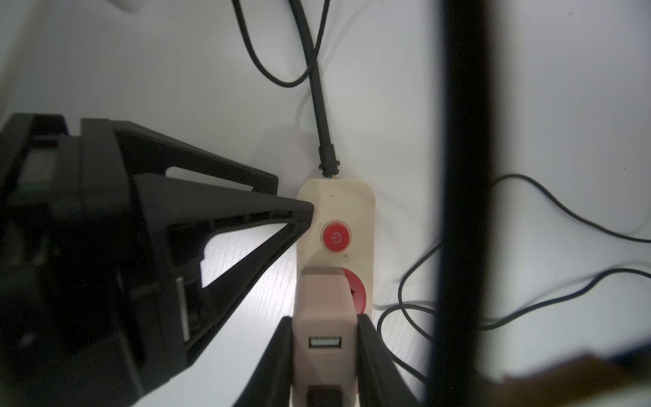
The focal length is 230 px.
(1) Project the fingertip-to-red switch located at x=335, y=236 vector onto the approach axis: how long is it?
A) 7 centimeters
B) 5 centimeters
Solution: B
